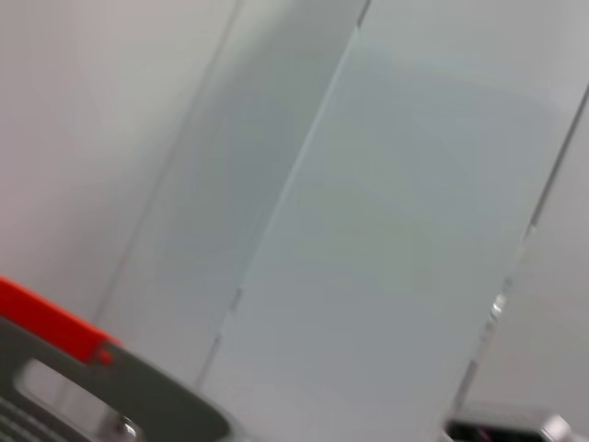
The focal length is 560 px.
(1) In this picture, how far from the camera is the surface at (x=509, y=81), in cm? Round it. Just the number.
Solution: 71
